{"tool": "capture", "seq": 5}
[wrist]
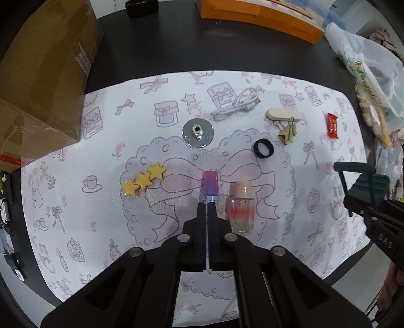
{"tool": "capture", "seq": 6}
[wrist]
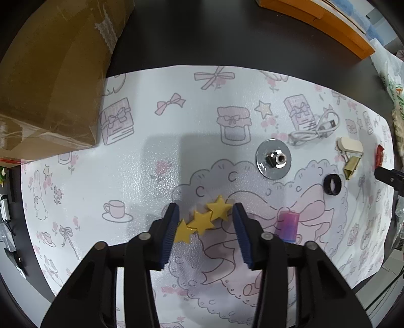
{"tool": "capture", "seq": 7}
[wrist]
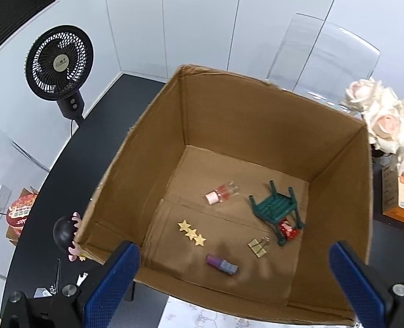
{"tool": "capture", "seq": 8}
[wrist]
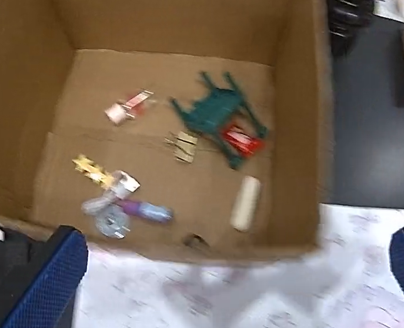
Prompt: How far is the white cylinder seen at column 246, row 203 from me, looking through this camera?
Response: 38.9 centimeters

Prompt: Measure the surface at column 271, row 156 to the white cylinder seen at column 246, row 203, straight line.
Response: 6.5 centimeters

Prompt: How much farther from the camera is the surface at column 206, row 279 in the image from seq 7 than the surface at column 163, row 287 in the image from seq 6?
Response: 22.4 centimeters

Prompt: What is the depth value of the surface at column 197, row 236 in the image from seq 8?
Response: 38.6 centimeters

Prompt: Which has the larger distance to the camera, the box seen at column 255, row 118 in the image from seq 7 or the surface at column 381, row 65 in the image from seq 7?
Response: the surface at column 381, row 65 in the image from seq 7

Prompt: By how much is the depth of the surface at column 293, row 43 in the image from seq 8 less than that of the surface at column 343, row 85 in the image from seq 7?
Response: 54.6 centimeters

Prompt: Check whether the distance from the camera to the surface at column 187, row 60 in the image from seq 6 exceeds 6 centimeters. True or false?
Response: true

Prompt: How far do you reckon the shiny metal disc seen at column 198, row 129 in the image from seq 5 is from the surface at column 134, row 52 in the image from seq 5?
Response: 18.6 centimeters

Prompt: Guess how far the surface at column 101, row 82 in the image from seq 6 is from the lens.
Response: 11.6 centimeters

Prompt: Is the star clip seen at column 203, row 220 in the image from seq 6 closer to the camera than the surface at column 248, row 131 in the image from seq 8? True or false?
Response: true

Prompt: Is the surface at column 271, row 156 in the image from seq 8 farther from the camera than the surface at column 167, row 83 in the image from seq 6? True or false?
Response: true

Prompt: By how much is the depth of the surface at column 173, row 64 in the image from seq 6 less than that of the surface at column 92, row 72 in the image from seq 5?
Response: 4.4 centimeters

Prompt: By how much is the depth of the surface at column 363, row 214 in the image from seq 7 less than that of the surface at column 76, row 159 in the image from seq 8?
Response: 20.8 centimeters

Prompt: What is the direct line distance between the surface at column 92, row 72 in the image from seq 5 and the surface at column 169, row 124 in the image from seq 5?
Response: 18.4 centimeters

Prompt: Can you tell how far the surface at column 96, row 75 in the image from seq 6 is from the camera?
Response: 10.2 centimeters

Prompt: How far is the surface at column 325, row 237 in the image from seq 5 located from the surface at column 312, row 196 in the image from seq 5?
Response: 9.0 centimeters

